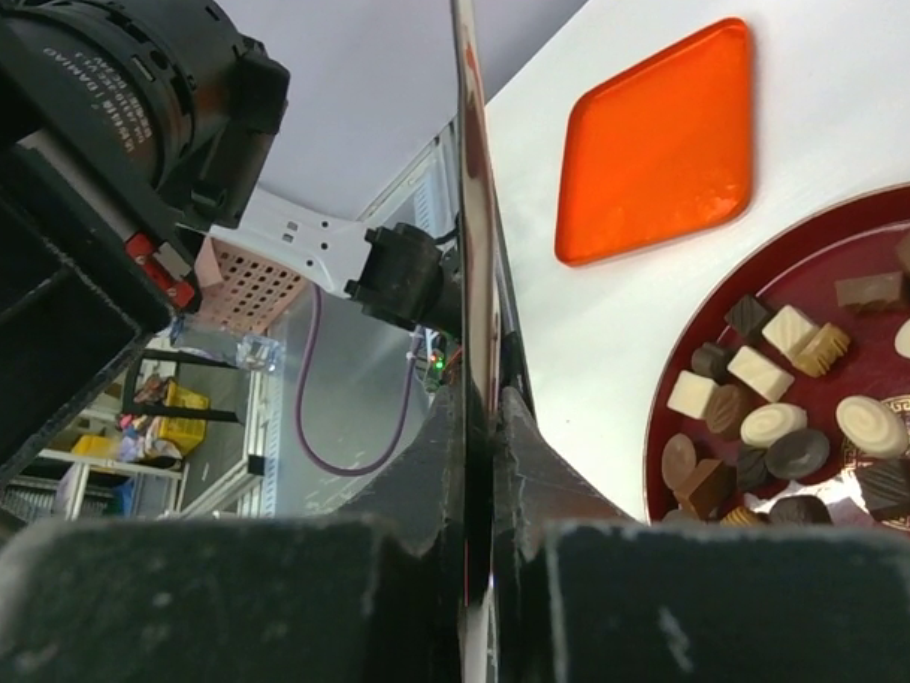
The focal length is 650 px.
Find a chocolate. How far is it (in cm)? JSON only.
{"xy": [891, 484], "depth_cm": 32.7}
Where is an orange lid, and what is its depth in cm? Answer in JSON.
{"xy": [658, 148], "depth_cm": 53.9}
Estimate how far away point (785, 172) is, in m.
0.446
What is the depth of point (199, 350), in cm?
95.2
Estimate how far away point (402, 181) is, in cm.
88.9
